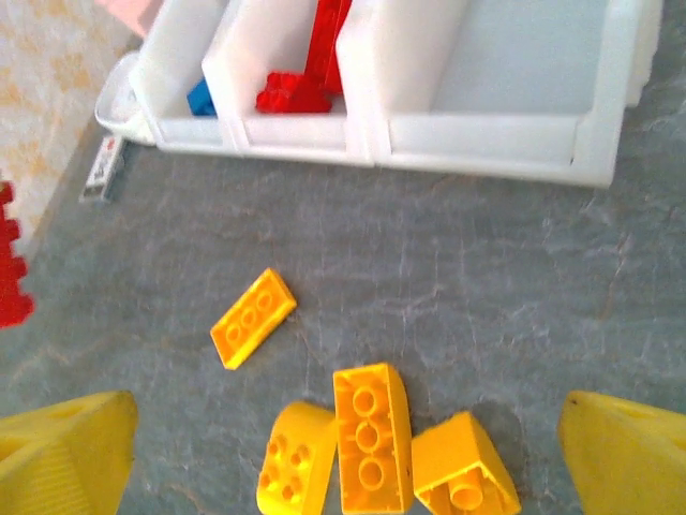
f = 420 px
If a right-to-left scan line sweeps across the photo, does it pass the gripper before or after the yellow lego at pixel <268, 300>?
before
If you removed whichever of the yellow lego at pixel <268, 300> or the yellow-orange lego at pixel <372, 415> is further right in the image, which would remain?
the yellow lego
